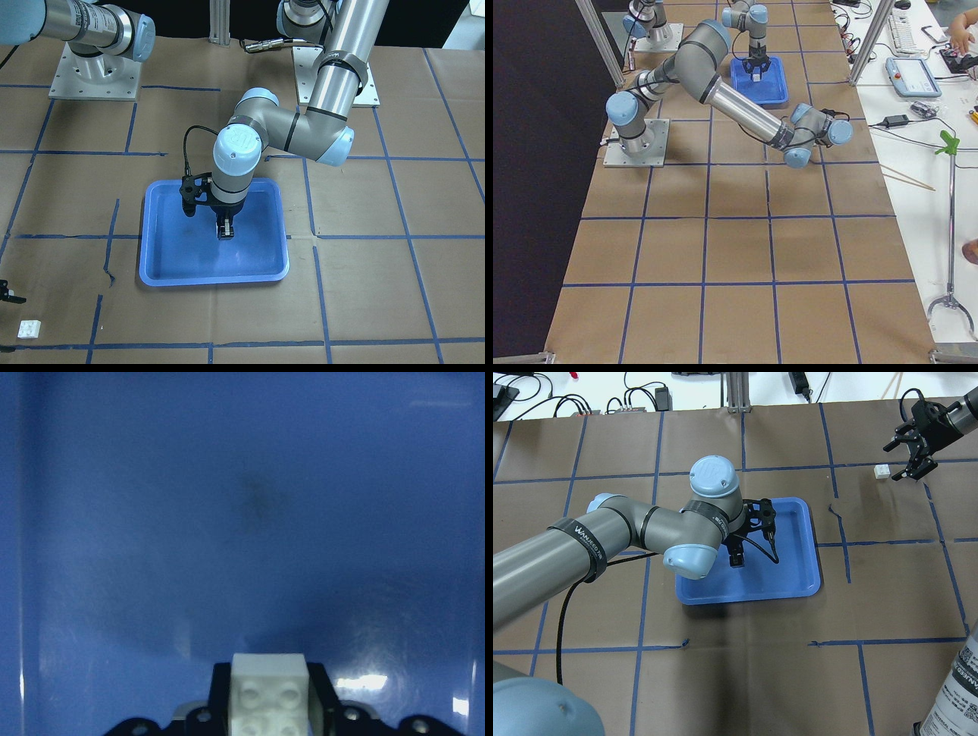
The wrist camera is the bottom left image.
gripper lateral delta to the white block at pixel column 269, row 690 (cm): 0.2 left
